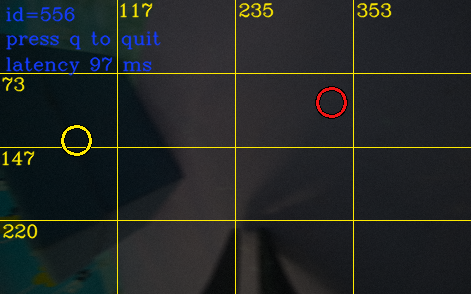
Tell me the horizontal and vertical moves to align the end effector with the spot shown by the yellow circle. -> Needs 102 mm to the left and 45 mm up to point at the spot shown by the yellow circle.
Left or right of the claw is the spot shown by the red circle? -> From what I can see, right.
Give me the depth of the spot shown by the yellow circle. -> Close to 98 mm.
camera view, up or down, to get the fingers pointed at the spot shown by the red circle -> Shift up, then it points at the spot shown by the red circle.
